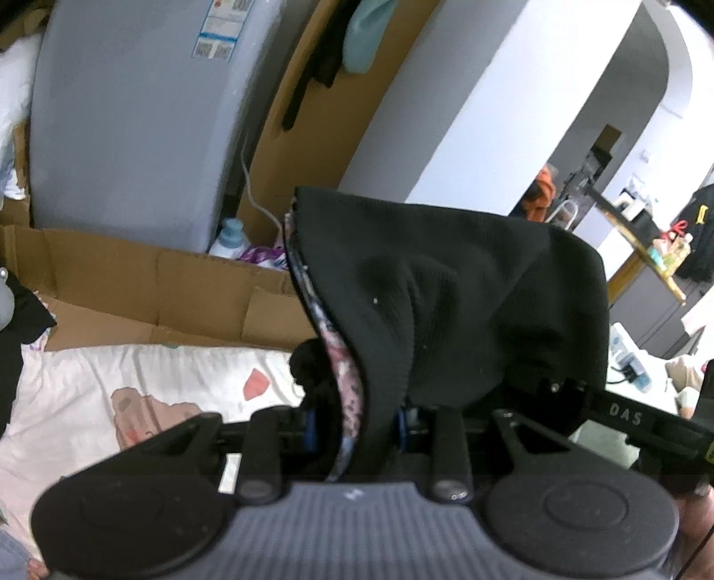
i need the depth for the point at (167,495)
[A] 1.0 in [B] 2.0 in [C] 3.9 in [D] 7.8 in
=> [B]
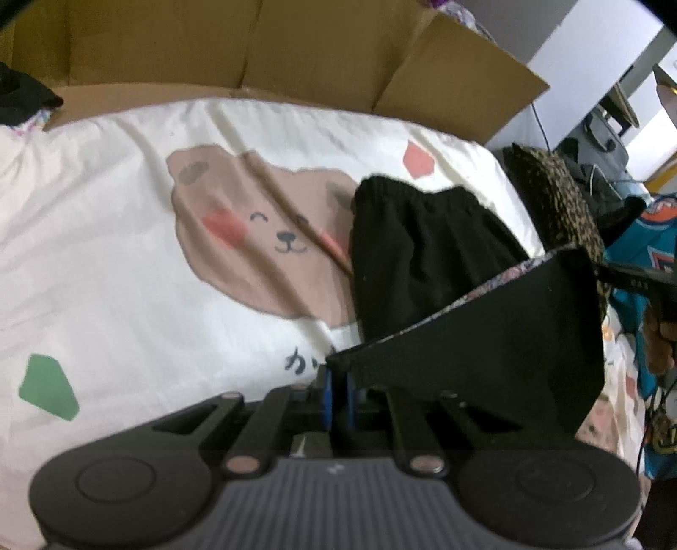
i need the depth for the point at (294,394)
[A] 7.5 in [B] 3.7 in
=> [B]
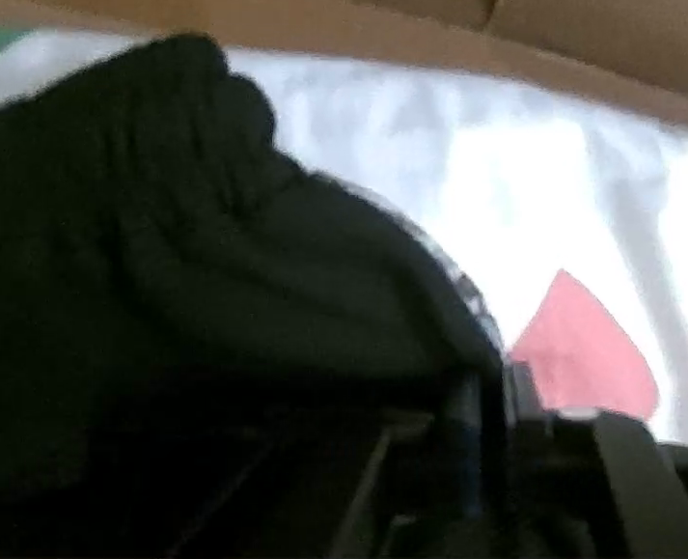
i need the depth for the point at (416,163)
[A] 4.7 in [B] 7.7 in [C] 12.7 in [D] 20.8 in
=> [B]
